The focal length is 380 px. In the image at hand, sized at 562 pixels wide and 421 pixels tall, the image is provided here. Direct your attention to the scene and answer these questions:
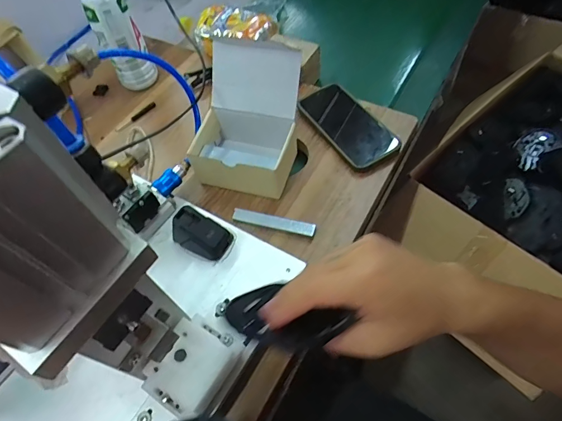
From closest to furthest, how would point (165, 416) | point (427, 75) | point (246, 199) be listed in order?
point (165, 416) < point (246, 199) < point (427, 75)

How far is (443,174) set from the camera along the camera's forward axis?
2.369ft

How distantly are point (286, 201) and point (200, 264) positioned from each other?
0.140m

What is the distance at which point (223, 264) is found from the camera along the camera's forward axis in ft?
1.417

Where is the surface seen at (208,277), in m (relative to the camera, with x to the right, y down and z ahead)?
(-0.083, 0.076, 0.430)

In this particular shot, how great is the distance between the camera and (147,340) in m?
0.278

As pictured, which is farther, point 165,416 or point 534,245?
point 534,245

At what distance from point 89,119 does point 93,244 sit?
21.06 inches

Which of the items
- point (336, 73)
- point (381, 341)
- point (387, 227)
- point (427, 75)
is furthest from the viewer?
point (336, 73)

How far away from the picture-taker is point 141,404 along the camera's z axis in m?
0.355

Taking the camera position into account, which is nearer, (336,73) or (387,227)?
(387,227)

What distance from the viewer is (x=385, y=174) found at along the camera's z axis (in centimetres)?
51.1

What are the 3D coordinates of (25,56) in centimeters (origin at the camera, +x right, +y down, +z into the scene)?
(-47.6, -28.7, 70.1)

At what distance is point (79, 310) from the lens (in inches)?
6.60

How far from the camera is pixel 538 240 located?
620mm

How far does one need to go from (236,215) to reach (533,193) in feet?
1.658

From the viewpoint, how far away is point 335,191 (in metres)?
0.496

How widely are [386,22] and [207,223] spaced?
72.3cm

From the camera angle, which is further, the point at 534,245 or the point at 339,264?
the point at 534,245

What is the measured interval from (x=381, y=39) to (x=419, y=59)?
33.3 cm

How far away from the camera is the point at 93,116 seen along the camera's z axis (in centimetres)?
61.8

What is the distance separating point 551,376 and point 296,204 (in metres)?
0.314

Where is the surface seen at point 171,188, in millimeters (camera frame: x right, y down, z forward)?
(-141, -28, 483)
